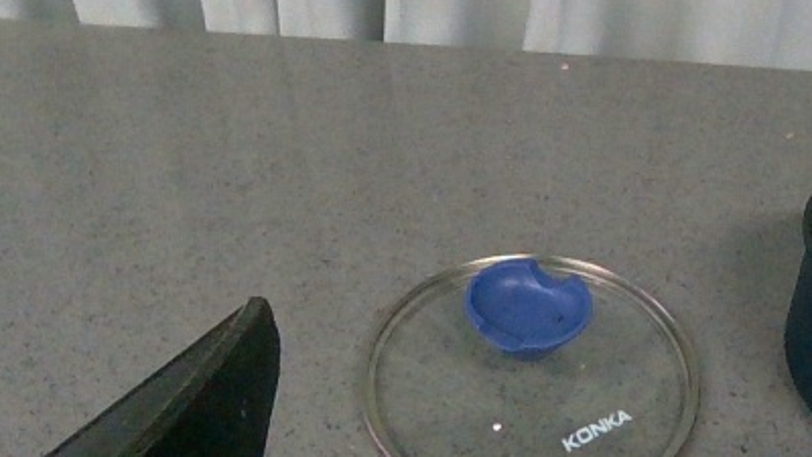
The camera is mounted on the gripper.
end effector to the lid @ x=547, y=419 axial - 19.7 cm
